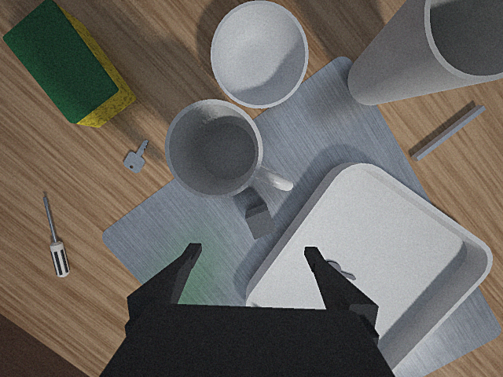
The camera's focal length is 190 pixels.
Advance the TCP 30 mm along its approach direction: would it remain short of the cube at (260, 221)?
Yes.
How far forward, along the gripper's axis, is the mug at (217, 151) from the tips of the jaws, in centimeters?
About 7.8 cm.
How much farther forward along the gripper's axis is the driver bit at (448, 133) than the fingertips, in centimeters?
About 8.2 cm.
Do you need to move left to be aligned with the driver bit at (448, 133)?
No.
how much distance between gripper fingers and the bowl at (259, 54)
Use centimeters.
About 19.1 cm.
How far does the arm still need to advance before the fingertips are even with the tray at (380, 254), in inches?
About 3.2 in.
